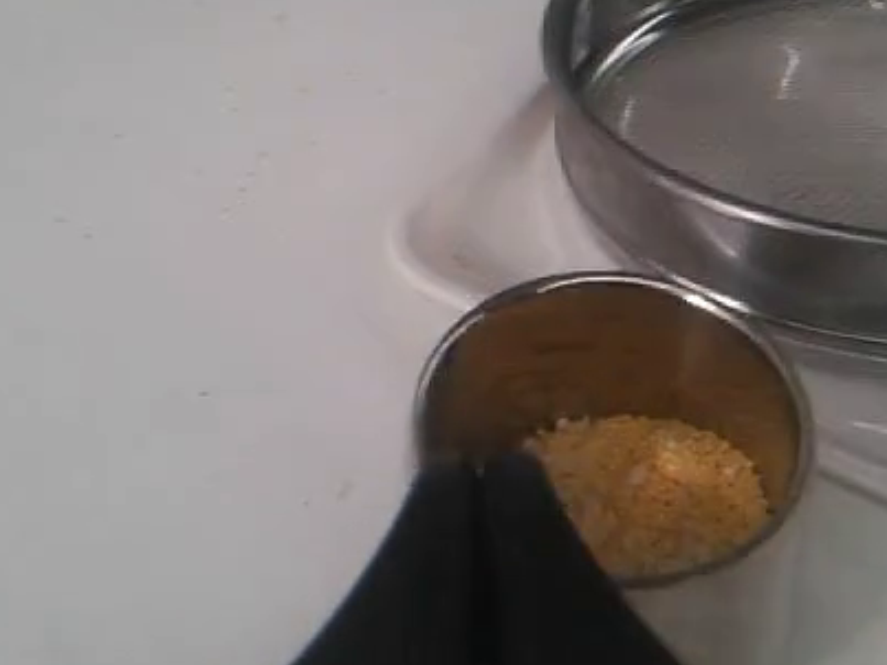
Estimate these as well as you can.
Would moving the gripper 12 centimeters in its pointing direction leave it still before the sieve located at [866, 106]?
Yep
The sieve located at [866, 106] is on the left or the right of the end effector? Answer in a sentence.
To grasp the sieve located at [866, 106], the jaws have to slide right.
